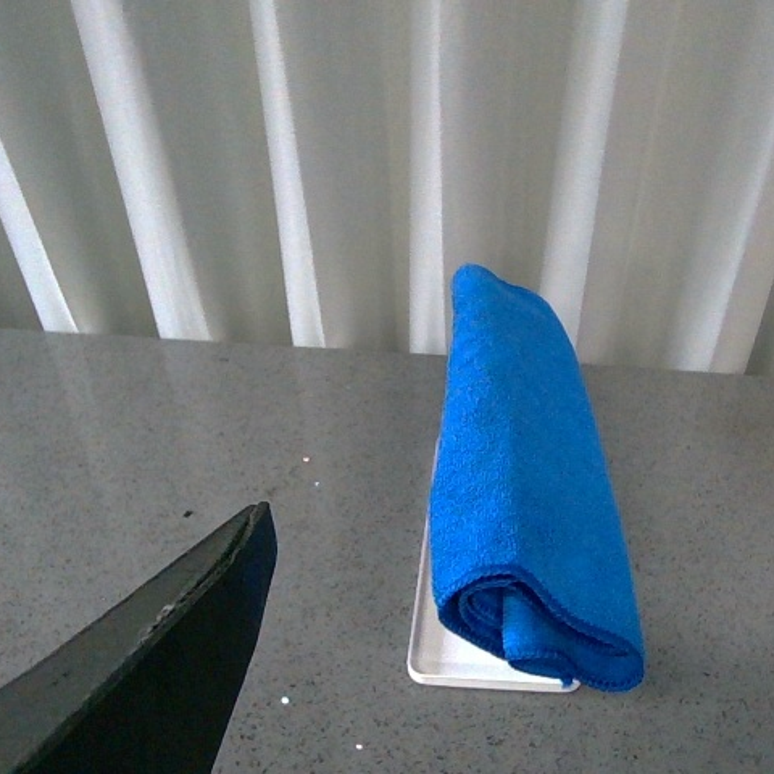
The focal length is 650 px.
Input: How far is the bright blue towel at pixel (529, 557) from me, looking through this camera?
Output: The camera is 29.4 cm from the bright blue towel.
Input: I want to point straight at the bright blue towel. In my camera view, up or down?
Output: Shift down, then it points at the bright blue towel.
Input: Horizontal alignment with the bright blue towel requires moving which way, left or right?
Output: My answer: right.
